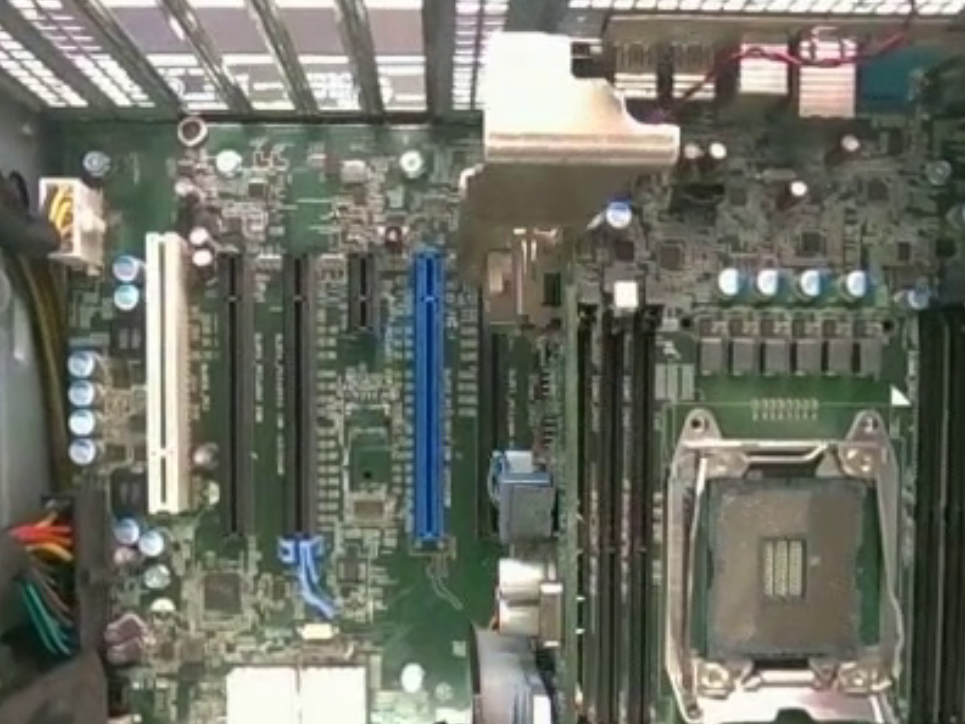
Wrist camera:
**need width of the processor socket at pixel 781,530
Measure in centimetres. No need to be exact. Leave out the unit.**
7

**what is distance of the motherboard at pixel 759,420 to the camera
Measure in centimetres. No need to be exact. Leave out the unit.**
31

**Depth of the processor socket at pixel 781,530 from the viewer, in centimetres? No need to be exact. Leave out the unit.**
31

